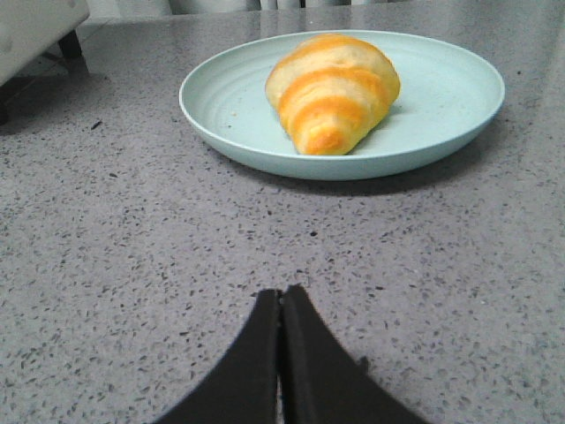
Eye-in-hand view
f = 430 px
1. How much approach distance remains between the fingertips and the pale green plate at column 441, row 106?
The approach-axis offset between the TCP and the pale green plate at column 441, row 106 is 190 mm.
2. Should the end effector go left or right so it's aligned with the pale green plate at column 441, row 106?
Measured against the claw, the pale green plate at column 441, row 106 lies right.
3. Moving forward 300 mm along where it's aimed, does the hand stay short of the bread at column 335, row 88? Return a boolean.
False
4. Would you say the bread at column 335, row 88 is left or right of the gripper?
To reach the bread at column 335, row 88, the hand has to go right.
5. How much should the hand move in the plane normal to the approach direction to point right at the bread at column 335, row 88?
To line the gripper up with the bread at column 335, row 88 in its own frame, it should move 29 mm right and 45 mm up.
